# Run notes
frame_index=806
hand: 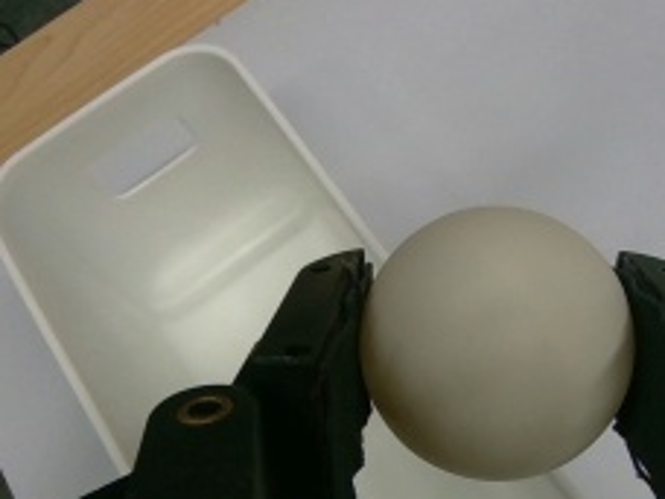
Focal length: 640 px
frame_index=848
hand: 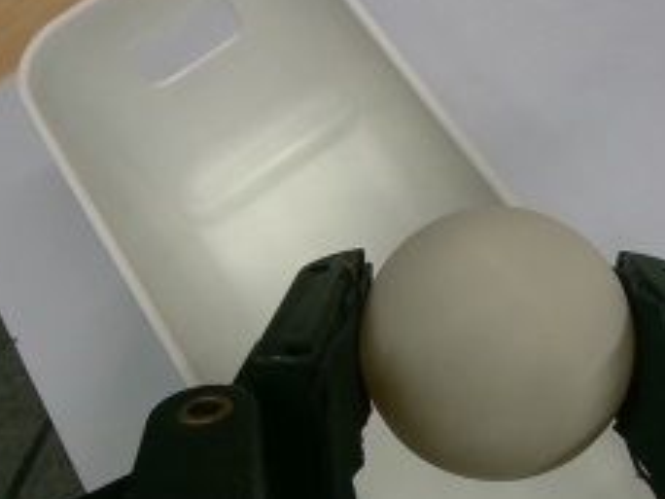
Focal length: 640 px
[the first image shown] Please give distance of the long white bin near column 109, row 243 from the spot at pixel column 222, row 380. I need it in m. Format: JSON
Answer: {"answer_m": 0.073}
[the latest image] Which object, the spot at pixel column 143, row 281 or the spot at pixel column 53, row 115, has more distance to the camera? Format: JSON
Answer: {"answer": "spot at pixel column 53, row 115"}
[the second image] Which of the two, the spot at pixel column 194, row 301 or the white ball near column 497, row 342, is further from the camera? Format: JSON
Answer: {"answer": "spot at pixel column 194, row 301"}
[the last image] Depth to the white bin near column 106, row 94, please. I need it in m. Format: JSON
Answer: {"answer_m": 0.238}
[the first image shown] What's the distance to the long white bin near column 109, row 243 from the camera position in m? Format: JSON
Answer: {"answer_m": 0.275}
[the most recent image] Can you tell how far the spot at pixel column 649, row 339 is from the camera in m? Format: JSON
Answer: {"answer_m": 0.079}
